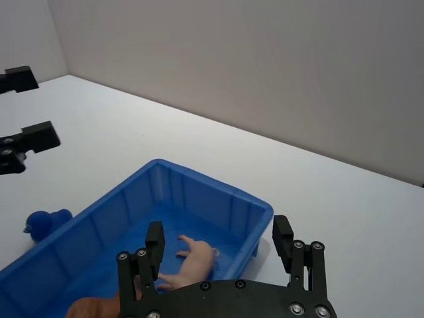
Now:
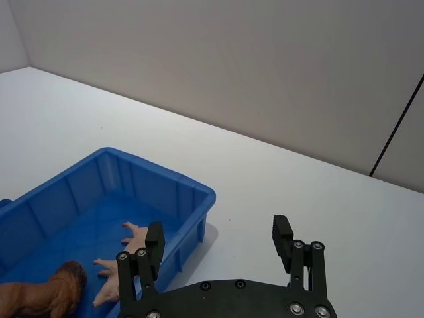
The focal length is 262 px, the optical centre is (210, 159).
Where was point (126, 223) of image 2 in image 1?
[182, 236]
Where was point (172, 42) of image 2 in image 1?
[214, 51]
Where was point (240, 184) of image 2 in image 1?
[288, 195]
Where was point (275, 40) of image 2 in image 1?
[325, 47]
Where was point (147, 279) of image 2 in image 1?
on the gripper
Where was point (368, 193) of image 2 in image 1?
out of view
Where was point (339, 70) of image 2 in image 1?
[396, 77]
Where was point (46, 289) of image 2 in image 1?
[116, 303]
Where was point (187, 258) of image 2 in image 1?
[242, 273]
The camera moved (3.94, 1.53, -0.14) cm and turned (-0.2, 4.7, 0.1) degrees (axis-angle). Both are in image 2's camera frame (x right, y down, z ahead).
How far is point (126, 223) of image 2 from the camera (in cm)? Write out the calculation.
Same point in image 1: (182, 236)
Lens distortion: small
Without the rotation = (182, 236) rotated by (0.2, -4.7, -0.1) degrees = (160, 236)
Disparity in x = 160 - 126 = 34 px
Pixels from centre = 160 - 210 = -50 px
Depth = (focal length × move right - pixels from centre × move ahead) / disparity = (262 × 3.94 - (-50) × (-0.14)) / 34 = (1032.28 - 7) / 34 = 1025.28 / 34 = 30.2 cm
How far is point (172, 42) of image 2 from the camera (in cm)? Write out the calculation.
Same point in image 1: (214, 51)
Lens distortion: small
Without the rotation = (214, 51) rotated by (0.2, -4.7, -0.1) degrees = (192, 50)
Disparity in x = 192 - 172 = 20 px
Pixels from centre = 192 - 210 = -18 px
Depth = (focal length × move right - pixels from centre × move ahead) / disparity = (262 × 3.94 - (-18) × (-0.14)) / 20 = (1032.28 - 2.52) / 20 = 1029.76 / 20 = 51.5 cm
